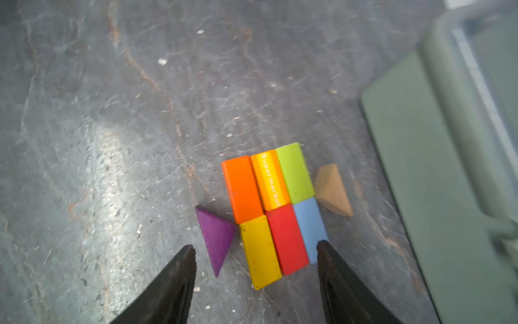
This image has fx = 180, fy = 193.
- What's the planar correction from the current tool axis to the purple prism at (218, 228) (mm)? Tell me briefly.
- The gripper should go 33 mm left and 39 mm down.
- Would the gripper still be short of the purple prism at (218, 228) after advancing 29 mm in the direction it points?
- yes
